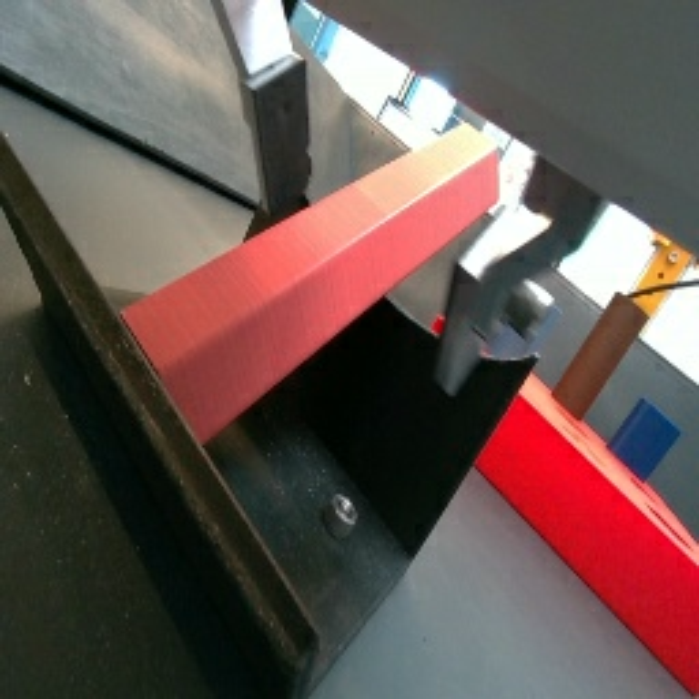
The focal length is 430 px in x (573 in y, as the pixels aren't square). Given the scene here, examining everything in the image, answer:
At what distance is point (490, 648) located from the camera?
15.7 cm

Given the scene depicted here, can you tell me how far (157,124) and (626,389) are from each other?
1.730ft

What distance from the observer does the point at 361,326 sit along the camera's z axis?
0.532ft

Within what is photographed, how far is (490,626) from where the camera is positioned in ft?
0.55

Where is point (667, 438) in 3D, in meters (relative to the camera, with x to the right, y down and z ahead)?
(0.309, 0.063, 0.400)

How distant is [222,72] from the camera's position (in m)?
0.40

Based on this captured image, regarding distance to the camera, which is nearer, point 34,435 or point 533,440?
point 34,435

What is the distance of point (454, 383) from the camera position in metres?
0.13

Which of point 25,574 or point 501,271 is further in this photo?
point 501,271

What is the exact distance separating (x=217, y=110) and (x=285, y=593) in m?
0.39

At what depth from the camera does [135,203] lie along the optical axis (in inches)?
9.54

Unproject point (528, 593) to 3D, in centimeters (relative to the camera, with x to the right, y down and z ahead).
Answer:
(9.3, 9.1, 21.0)

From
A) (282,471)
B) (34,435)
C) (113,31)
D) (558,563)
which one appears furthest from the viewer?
(113,31)

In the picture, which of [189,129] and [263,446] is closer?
[263,446]

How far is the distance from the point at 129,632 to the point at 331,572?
5.5 cm

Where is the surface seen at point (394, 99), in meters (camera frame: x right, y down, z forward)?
(0.335, -1.189, 2.692)

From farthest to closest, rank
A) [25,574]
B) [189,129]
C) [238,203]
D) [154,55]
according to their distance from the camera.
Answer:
[238,203]
[189,129]
[154,55]
[25,574]

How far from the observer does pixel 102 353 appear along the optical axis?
0.252ft

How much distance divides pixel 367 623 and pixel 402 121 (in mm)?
2813

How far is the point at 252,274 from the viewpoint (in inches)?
4.45

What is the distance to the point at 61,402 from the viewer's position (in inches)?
4.38

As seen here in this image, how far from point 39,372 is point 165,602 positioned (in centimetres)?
6.1

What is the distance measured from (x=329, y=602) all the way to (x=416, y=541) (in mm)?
49
